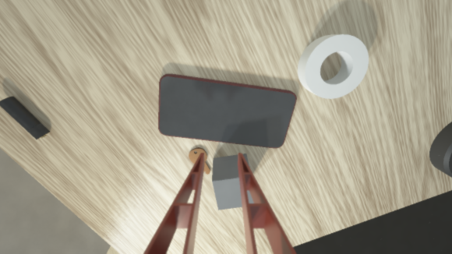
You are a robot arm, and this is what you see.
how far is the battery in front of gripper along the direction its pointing 2.7 in
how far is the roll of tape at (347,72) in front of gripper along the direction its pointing 2.9 in
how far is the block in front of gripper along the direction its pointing 1.6 in
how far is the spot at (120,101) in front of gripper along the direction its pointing 3.3 in
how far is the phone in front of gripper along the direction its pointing 3.0 in
